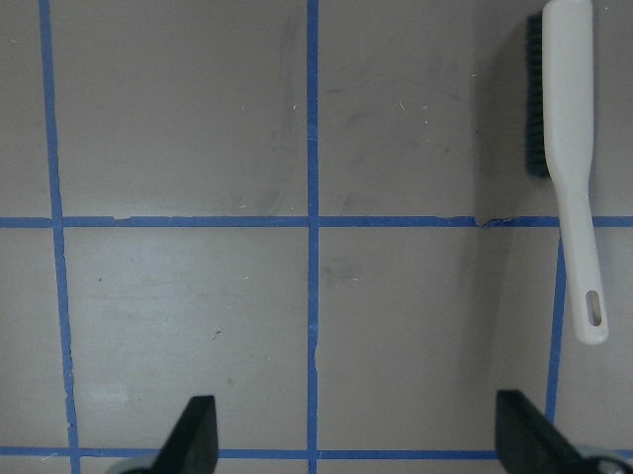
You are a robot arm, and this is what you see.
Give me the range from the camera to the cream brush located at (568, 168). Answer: Roughly 0.371 m.
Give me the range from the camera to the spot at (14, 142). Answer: Roughly 0.427 m.
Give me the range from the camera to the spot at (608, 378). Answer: Roughly 0.456 m.
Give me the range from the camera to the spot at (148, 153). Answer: Roughly 0.428 m.
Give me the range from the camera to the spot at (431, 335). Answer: Roughly 0.451 m.
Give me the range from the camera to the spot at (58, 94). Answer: Roughly 0.420 m.
